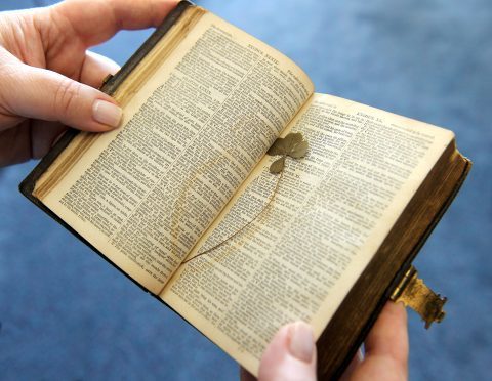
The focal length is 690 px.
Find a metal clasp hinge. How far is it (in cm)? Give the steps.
Position in the image: (419, 298)
Opposite edges: (402, 280), (442, 320)
Apparent span = sqrt((442 - 402)^2 + (320 - 280)^2) = 57 px
Actual span ≈ 2.3 cm
Depth = focal length * actual span / apparent span = 690 * 2.3 / 57 = 27.8 cm
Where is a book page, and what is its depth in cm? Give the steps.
Position in the image: (304, 225)
Opposite edges: (204, 332), (407, 119)
Apparent span = sqrt((407 - 204)^2 + (332 - 119)^2) = 294 px
Actual span ≈ 11.6 cm
Depth = focal length * actual span / apparent span = 690 * 11.6 / 294 = 27.2 cm
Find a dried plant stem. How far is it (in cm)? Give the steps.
Position in the image: (244, 226)
Opposite edges: (181, 265), (283, 174)
Apparent span = sqrt((283 - 181)^2 + (265 - 174)^2) = 137 px
Actual span ≈ 5.6 cm
Depth = focal length * actual span / apparent span = 690 * 5.6 / 137 = 28.2 cm
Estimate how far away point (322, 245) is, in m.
0.268
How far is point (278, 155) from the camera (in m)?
0.299
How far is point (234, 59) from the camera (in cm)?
30.5
